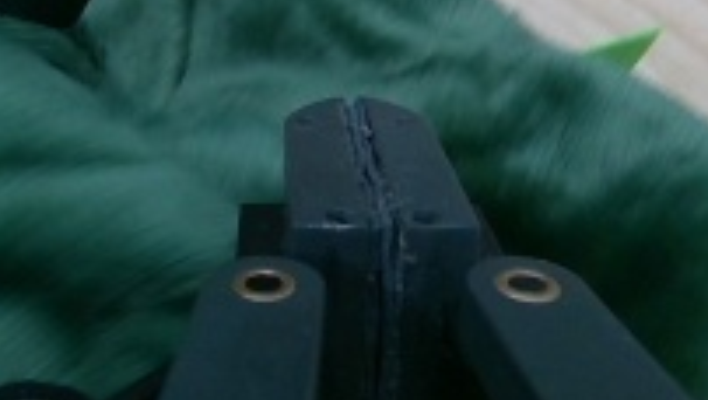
nearer the camera? the spot at column 254, row 356 or the spot at column 632, row 180 the spot at column 254, row 356
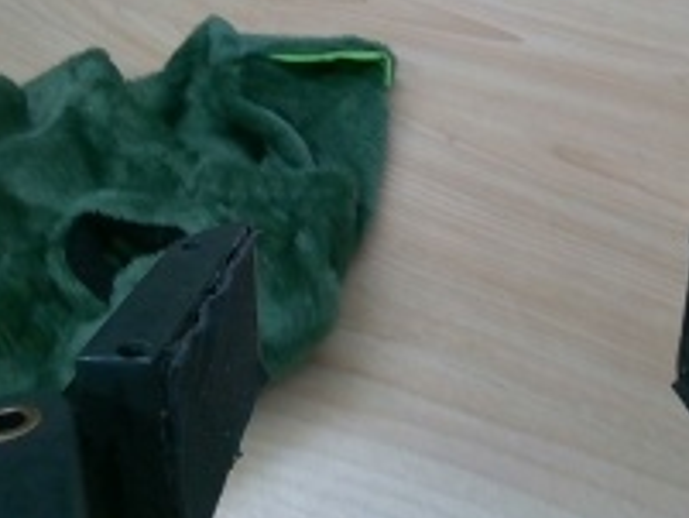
nearer the camera? the spot at column 683, row 63 or the spot at column 114, row 46 the spot at column 683, row 63
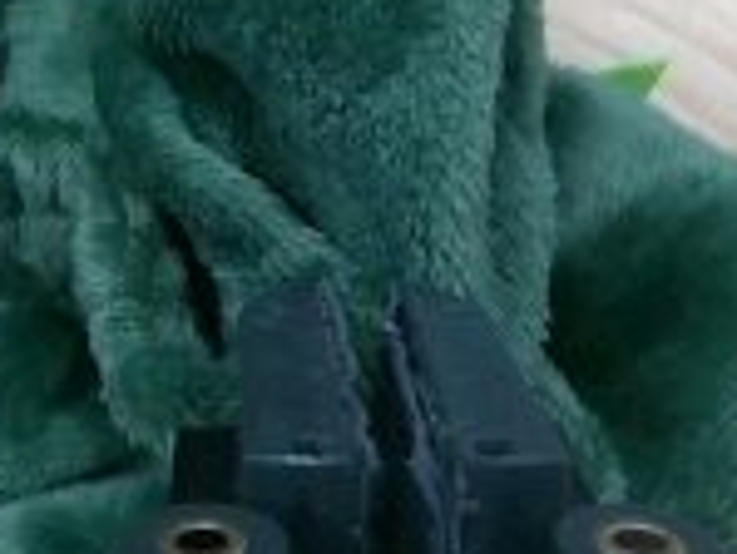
nearer the camera? the spot at column 111, row 333 or the spot at column 2, row 225 the spot at column 111, row 333
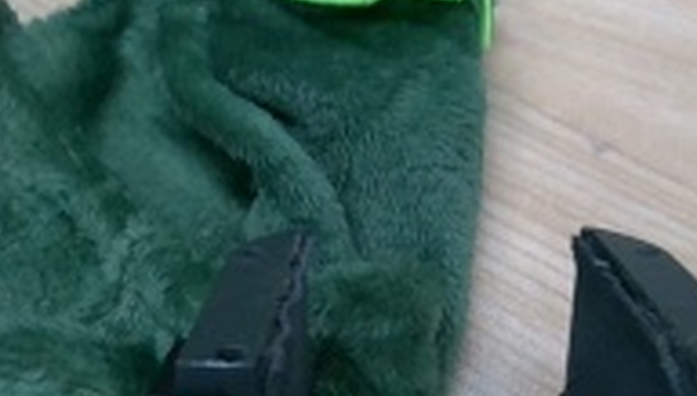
nearer the camera? the spot at column 393, row 190 or the spot at column 510, row 143 the spot at column 393, row 190
